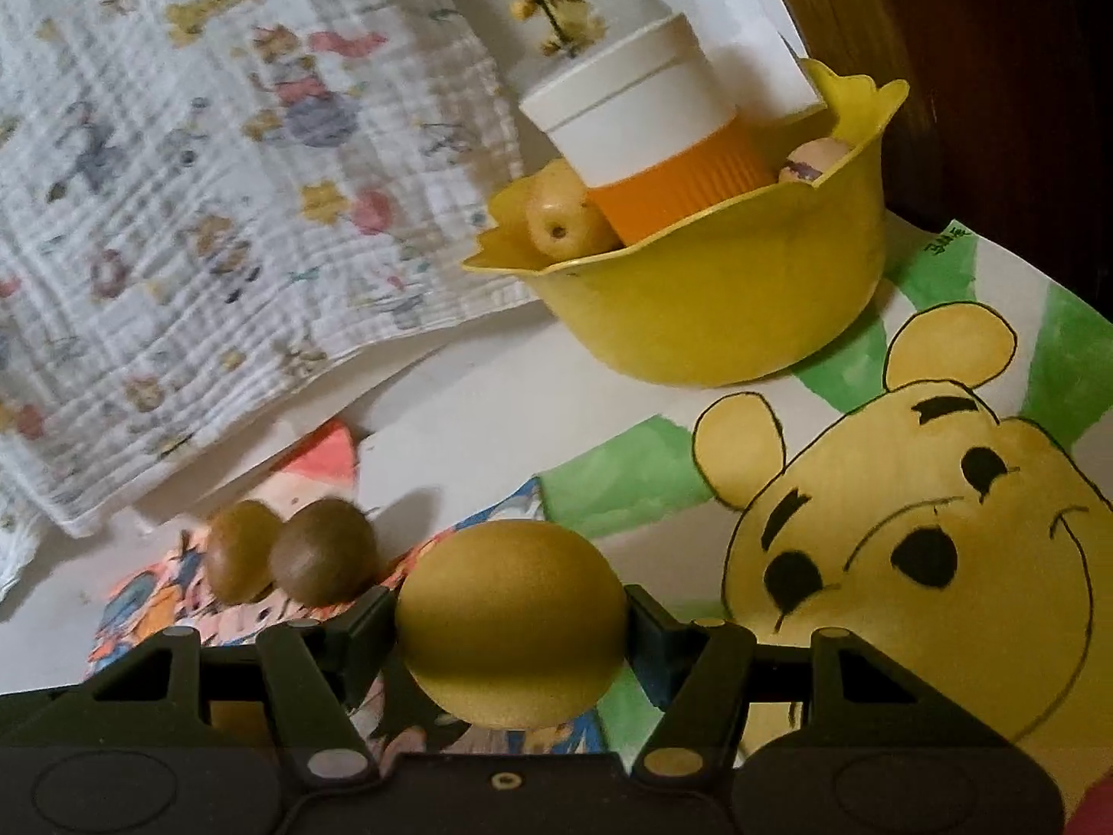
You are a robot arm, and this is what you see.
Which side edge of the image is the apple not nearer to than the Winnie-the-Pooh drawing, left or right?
Right
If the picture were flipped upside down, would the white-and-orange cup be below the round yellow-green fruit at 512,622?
Yes
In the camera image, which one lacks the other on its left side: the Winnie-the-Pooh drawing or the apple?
The apple
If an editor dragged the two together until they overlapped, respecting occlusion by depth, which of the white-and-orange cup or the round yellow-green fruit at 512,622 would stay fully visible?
The round yellow-green fruit
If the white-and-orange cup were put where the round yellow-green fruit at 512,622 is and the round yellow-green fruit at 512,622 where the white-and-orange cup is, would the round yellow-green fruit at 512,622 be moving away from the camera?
Yes
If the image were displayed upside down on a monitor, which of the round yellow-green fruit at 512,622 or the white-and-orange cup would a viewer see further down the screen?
The white-and-orange cup
